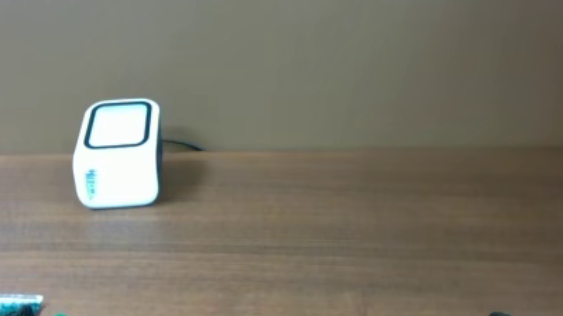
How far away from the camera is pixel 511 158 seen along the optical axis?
0.60m

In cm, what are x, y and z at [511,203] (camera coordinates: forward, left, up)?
(50.1, -24.6, -5.0)

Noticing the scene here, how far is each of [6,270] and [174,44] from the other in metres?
0.32

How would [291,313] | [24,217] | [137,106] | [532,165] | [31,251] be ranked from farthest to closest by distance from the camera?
[532,165] → [137,106] → [24,217] → [31,251] → [291,313]

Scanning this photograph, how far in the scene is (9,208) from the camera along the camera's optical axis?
501mm

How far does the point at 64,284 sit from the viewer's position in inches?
15.10

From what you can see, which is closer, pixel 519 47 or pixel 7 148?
pixel 519 47

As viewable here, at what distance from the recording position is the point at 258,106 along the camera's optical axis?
2.009 ft

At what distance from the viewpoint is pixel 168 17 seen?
56.2 centimetres

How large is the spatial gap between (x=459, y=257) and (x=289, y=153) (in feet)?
0.90

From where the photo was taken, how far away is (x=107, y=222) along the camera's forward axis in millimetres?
472

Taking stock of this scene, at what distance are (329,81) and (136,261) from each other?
33.2cm

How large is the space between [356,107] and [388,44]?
90mm

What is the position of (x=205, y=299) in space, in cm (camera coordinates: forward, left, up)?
(36.8, 6.2, -11.5)

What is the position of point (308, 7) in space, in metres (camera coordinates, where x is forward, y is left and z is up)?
(0.559, -0.032, 0.181)

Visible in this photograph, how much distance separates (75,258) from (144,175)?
4.41 inches

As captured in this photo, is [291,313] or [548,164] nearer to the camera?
[291,313]

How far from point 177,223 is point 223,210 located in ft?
0.17

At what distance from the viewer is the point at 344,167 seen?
1.928ft

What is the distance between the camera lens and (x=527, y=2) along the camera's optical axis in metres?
0.56

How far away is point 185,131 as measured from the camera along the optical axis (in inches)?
24.76

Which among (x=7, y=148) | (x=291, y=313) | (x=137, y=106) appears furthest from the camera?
(x=7, y=148)
